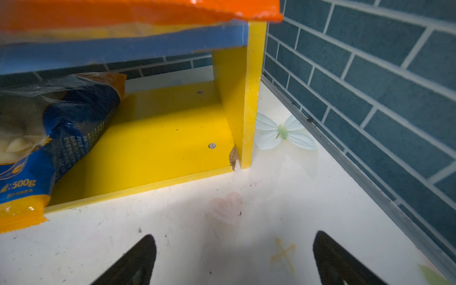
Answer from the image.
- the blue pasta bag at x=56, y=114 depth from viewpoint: 17 cm.
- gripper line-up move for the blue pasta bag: Left 18 cm and up 4 cm.
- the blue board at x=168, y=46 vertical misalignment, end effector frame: Up 10 cm.
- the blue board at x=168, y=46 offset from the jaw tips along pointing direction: 5 cm.
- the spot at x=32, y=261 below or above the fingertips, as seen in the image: Below.
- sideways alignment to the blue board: Left 4 cm.
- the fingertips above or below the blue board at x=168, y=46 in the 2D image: Below.
